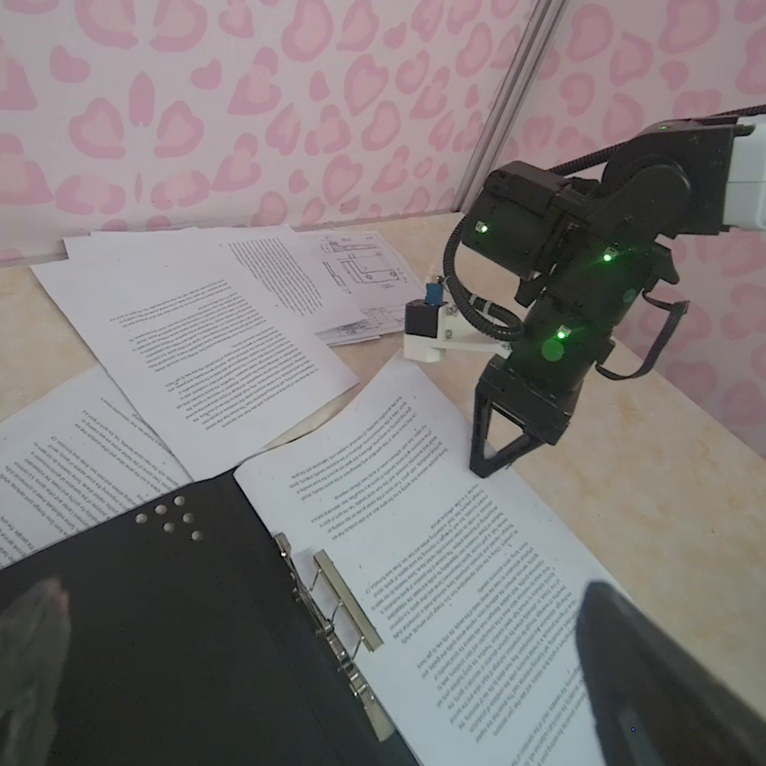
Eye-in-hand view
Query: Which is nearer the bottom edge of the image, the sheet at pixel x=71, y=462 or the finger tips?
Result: The finger tips.
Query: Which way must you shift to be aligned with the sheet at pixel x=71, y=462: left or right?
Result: Left.
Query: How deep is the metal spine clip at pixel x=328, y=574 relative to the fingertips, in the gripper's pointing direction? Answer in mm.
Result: About 191 millimeters.
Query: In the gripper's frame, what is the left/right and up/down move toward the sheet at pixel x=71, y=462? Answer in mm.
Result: Left 187 millimeters and down 196 millimeters.
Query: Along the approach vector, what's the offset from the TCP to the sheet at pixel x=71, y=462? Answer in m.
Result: About 0.259 meters.
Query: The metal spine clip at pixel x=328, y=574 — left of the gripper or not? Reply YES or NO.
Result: NO.
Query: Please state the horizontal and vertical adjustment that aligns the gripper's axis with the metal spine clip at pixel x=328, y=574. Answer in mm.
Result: Right 10 millimeters and down 232 millimeters.
